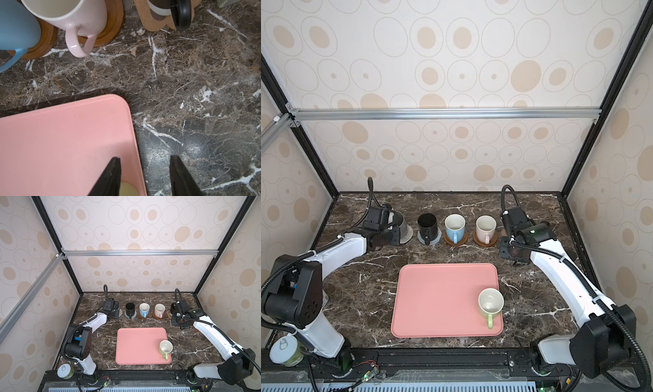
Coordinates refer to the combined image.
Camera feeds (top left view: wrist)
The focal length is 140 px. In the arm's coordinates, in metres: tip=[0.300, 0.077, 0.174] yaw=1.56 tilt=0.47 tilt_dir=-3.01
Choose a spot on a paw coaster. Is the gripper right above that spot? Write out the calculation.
Paw coaster: pixel (141, 1)
Where the gripper would land: (150, 113)
Gap right in the image ≈ -0.016 m
Gap up in the image ≈ 0.188 m
Image right, in the arm's axes = (cos(yaw), sin(yaw)) = (cos(1.56), sin(1.56)) = (0.011, 1.000)
Image up, in the arm's axes = (-sin(yaw), cos(yaw)) = (-1.000, 0.011)
Move = gap right × image right + gap up × image up = -0.016 × (0.011, 1.000) + 0.188 × (-1.000, 0.011) = (-0.188, -0.014) m
Target = tip + move = (0.300, 0.077) + (-0.188, -0.014) = (0.112, 0.063) m
Distance to move = √((-0.188)² + (-0.014)²) = 0.189 m
Lined up (within 0.02 m)? 0.189 ≥ 0.02, so no
